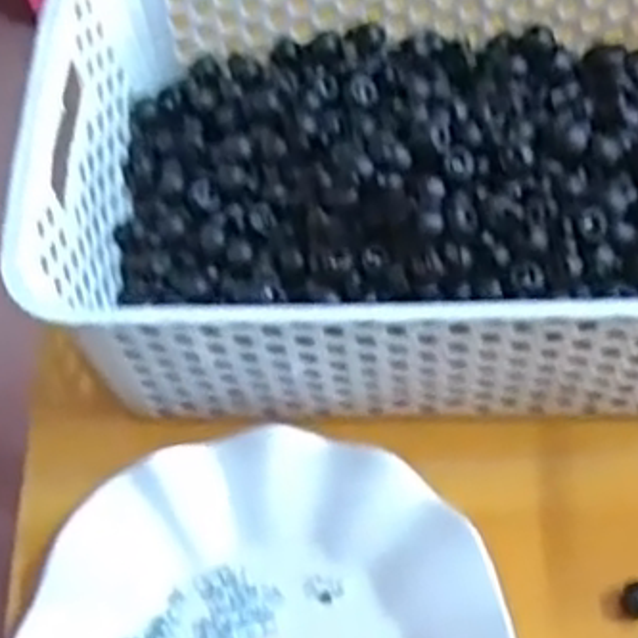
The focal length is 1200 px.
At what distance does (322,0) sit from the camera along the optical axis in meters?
0.555

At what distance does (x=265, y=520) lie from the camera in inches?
19.27

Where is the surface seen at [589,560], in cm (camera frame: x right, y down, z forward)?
(10.9, 9.7, 47.8)

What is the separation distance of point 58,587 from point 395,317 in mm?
171

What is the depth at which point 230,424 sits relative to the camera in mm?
524

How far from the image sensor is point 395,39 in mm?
568

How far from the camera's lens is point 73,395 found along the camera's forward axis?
0.540 m

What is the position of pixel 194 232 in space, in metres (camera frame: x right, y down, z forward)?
(-0.055, -0.038, 0.530)

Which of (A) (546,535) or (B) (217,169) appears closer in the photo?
(A) (546,535)

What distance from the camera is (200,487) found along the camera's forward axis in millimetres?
490

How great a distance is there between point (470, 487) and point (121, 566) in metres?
0.146

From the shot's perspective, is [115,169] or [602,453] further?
[115,169]

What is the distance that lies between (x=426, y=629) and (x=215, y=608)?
0.085 meters

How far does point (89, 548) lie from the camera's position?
0.475m

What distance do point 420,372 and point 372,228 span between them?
0.078m

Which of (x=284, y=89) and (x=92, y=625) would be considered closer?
(x=92, y=625)

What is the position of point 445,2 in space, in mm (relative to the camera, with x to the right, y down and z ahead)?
(58, -144, 556)

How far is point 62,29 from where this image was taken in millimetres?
505

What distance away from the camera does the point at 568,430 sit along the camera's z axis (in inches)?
19.64

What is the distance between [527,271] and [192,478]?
161mm

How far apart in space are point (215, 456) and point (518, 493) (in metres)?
0.126
